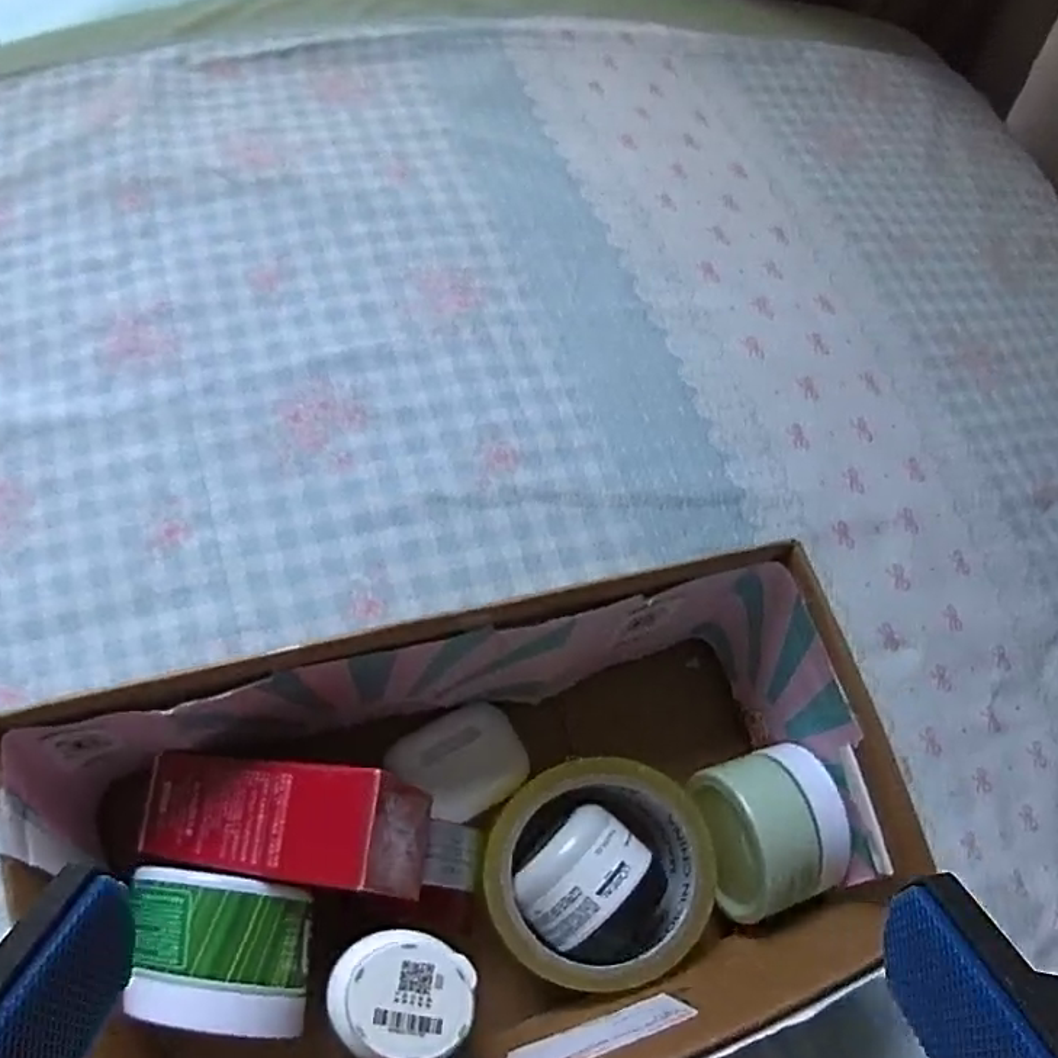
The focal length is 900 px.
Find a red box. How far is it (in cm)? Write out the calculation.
Position in the image: (306, 825)
Edges: (278, 881), (294, 760)
Size in the image = sqrt((294 - 278)^2 + (881 - 760)^2) = 122 px
True size: about 4.2 cm
Depth = focal length * true size / size in the image = 900 * 4.2 / 122 = 31.0 cm
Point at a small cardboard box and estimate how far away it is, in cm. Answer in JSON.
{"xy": [677, 668], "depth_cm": 41.4}
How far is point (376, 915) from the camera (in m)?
0.33
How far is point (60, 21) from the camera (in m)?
0.65
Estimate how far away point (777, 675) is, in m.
0.37
